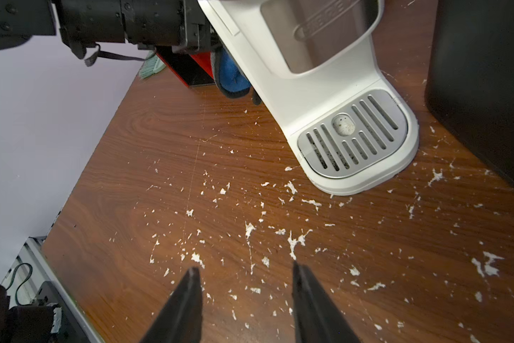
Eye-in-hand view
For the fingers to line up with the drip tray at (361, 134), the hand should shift 0.123m right.
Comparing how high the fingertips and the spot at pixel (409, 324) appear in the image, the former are higher.
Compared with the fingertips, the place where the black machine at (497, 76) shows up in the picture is higher.
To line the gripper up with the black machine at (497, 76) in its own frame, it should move 0.161m right and 0.058m up.
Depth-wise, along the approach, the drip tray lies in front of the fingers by 0.157m.
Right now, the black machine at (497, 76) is 0.192m from the gripper tips.
